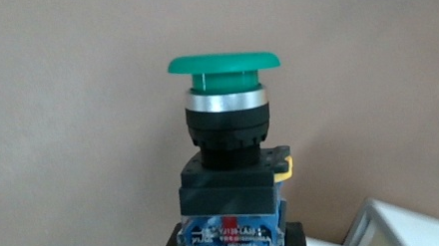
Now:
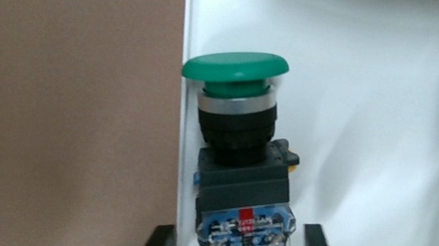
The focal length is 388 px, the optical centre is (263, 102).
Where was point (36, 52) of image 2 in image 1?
[136, 196]
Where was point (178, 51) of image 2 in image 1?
hidden
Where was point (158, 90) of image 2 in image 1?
hidden
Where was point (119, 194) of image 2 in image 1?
out of view
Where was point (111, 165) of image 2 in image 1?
out of view
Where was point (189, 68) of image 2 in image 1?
moved
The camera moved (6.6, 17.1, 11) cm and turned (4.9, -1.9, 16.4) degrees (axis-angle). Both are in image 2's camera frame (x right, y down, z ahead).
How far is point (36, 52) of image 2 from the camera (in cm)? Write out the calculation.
In image 1: (136, 196)
Lens distortion: small
Without the rotation = (136, 196) rotated by (-4.9, 1.9, -16.4) degrees = (183, 262)
Disparity in y = 262 - 52 = 210 px
Pixels from centre = 262 - 102 = 160 px
Depth = (focal length * move down - pixels from centre * move ahead) / disparity = (388 * 17.1 - 160 * 11) / 210 = (6634.8 - 1760) / 210 = 4874.8 / 210 = 23.2 cm
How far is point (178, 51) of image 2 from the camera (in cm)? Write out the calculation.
In image 1: hidden, so can't triangulate
Estimated depth: about 24.1 cm
